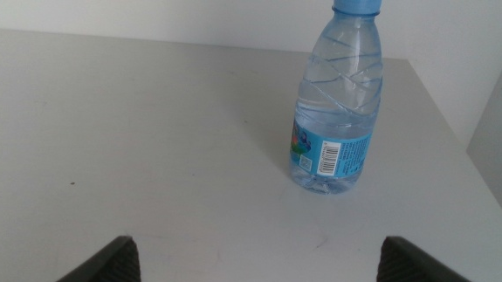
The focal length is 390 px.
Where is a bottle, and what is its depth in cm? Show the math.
Location: (340, 88)
Edges: (300, 87), (379, 102)
Apparent span = √((379 - 300)² + (102 - 87)²) = 80 px
Real span ≈ 5.9 cm
Distance = focal length · real span / apparent span = 390 · 5.9 / 80 = 28.8 cm
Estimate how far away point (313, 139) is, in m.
0.305
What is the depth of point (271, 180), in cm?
35.9
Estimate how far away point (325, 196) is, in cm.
34.3
